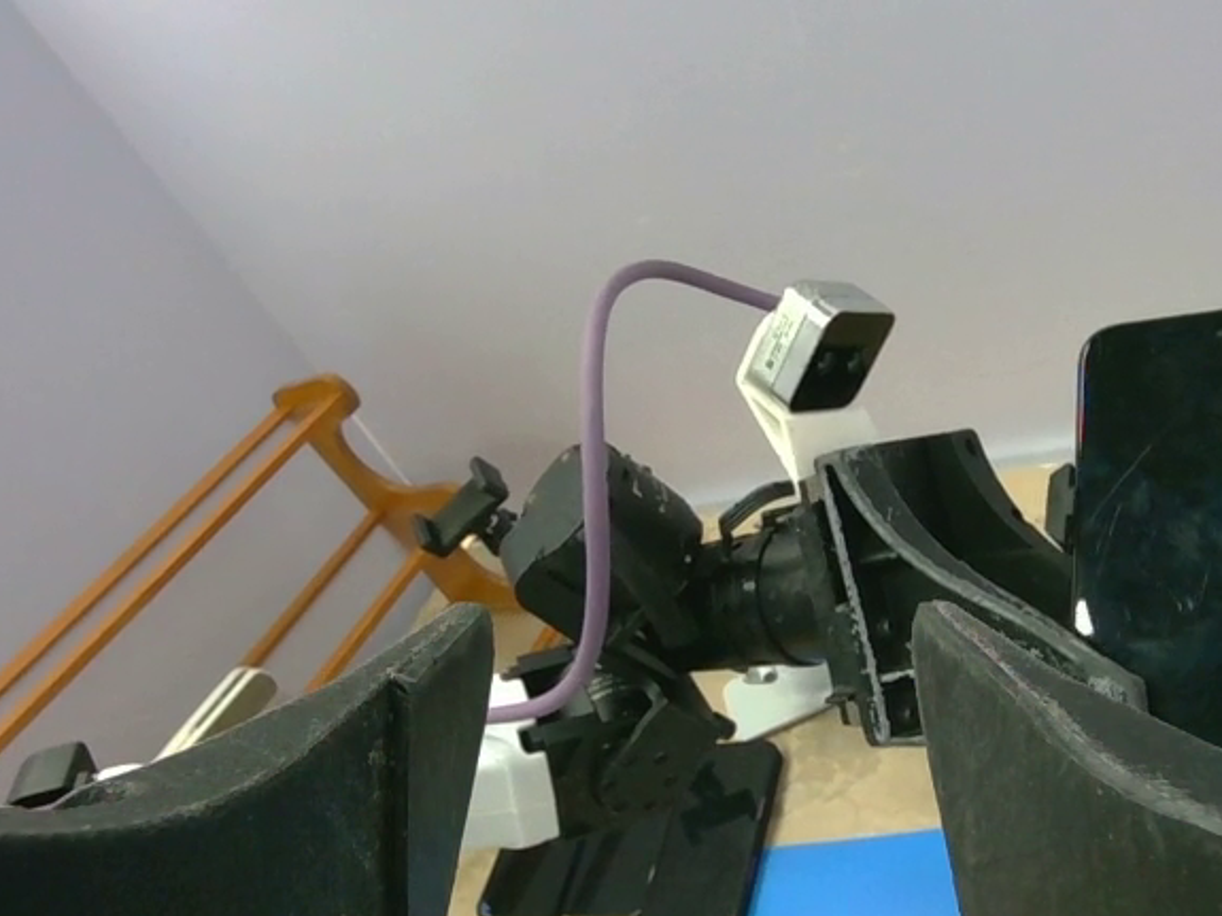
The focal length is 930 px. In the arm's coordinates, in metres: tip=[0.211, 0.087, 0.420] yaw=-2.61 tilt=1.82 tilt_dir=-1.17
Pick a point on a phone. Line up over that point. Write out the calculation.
Phone: at (1199, 532)
Spot straight below the gripper: below the picture
Error right in the picture ~ 0.103 m
Error up in the picture ~ 0.106 m
Picture right, in the arm's axes = (cos(yaw), sin(yaw)) = (cos(-2.61), sin(-2.61)) = (-0.862, -0.507)
Picture up, in the arm's axes = (-sin(yaw), cos(yaw)) = (0.507, -0.862)
Move = error right * picture right + error up * picture up = 0.103 * (-0.862, -0.507) + 0.106 * (0.507, -0.862) = (-0.035, -0.144) m
Target = tip + move = (0.211, 0.087) + (-0.035, -0.144) = (0.176, -0.057) m
Length of the move = sqrt((-0.035)**2 + (-0.144)**2) = 0.148 m
Already lined up (within 0.02 m)? 0.148 >= 0.02, so no
